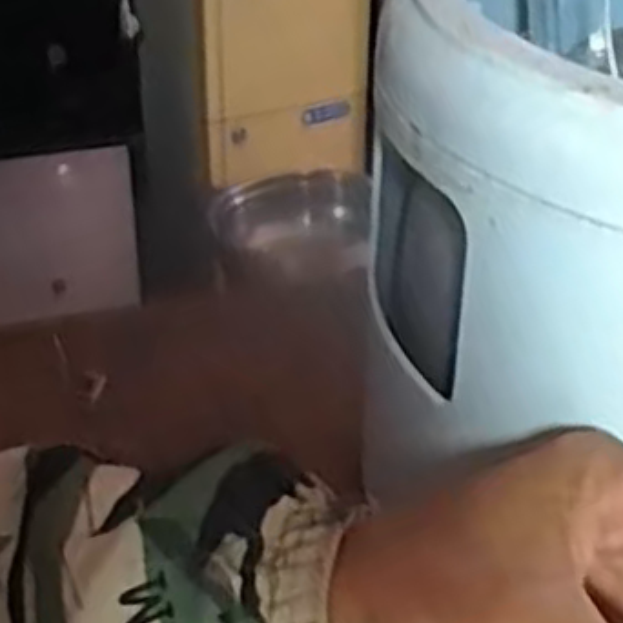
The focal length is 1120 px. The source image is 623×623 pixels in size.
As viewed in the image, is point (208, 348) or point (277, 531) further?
point (208, 348)

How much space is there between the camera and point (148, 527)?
280 mm

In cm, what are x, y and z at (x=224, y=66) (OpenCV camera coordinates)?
(-12.9, -36.7, 165.2)

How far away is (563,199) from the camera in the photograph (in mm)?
283

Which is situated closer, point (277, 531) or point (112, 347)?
point (277, 531)

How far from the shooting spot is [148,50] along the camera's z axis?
72.25 inches

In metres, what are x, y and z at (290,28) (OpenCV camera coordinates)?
(-0.032, -0.435, 1.699)

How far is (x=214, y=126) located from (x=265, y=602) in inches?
55.50

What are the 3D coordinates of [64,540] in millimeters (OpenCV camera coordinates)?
(-65, 60, 294)

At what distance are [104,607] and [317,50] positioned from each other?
1.532 meters

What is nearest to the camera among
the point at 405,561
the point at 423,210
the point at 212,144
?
the point at 405,561

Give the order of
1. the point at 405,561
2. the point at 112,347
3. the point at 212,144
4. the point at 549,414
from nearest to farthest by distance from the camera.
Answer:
the point at 405,561, the point at 549,414, the point at 112,347, the point at 212,144

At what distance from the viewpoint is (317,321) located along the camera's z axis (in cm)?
53.7

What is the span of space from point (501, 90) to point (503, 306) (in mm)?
65

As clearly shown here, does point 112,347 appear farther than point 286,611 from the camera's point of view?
Yes

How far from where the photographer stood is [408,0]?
33.8cm

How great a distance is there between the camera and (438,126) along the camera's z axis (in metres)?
0.312

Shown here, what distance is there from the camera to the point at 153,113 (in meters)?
1.977

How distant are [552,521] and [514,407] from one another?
67mm

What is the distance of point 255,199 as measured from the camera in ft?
5.778

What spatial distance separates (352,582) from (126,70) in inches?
58.43

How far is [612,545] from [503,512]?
27 mm

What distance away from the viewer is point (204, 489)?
0.937 feet
